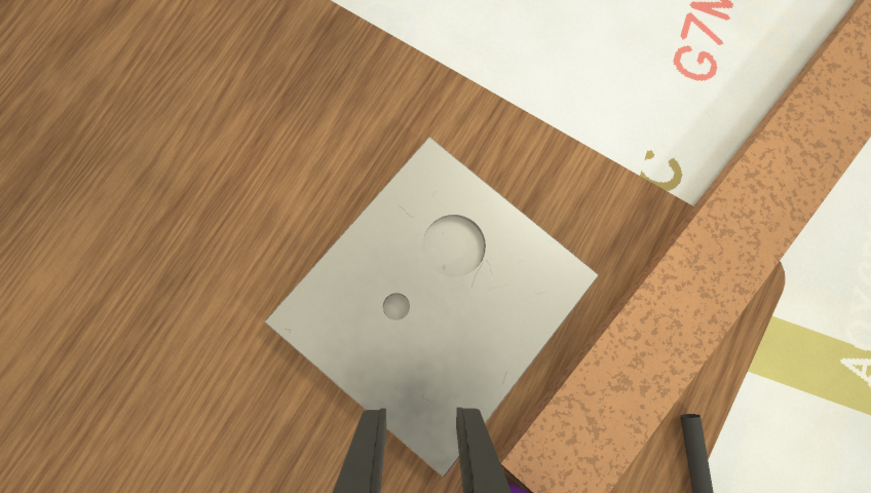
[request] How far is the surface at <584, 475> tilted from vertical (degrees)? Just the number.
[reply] 90
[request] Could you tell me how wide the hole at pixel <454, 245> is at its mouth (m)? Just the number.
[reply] 0.022
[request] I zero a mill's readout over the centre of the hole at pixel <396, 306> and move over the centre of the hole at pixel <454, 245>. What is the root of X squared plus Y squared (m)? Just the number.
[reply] 0.029
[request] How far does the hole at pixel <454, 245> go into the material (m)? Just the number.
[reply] 0.004
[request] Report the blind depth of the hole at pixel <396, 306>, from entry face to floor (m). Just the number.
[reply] 0.007
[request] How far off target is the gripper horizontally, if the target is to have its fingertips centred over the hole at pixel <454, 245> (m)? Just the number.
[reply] 0.051
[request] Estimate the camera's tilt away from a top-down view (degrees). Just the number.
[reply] 10
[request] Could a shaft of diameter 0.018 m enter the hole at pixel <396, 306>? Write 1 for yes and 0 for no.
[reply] 0
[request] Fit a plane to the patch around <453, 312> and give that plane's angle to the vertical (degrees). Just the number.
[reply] 90
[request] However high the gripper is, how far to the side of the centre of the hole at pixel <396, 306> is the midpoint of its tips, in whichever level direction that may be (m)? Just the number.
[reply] 0.029
